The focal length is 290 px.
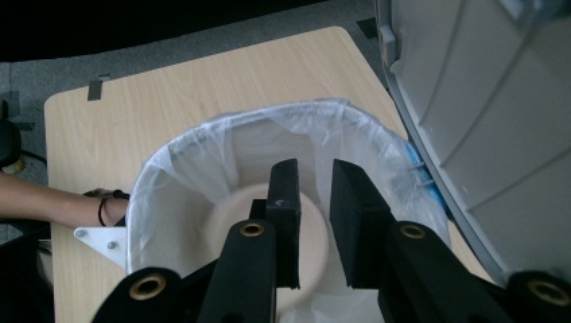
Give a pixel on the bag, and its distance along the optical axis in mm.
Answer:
(222,155), 247 mm

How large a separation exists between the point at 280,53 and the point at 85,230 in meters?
0.466

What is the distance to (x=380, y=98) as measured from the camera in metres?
0.554

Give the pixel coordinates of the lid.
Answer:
[485, 121]

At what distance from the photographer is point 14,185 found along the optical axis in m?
0.349

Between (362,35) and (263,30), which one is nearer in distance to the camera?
(263,30)

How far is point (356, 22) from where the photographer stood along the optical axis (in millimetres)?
1578

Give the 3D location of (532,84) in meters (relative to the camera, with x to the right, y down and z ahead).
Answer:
(0.085, -0.027, 0.100)

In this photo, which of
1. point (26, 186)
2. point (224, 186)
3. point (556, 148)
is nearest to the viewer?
point (556, 148)

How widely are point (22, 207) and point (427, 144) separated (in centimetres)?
43.8

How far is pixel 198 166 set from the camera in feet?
0.793

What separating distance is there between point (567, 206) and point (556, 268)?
0.034m

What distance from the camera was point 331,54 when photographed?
23.50 inches

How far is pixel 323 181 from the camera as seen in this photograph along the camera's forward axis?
1.009ft

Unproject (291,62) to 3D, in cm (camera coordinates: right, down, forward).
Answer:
(1.3, -19.7, 58.2)

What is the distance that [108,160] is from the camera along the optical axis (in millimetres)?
472

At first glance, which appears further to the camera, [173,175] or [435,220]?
[173,175]

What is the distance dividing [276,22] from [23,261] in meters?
1.368

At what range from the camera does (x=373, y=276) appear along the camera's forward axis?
77 mm
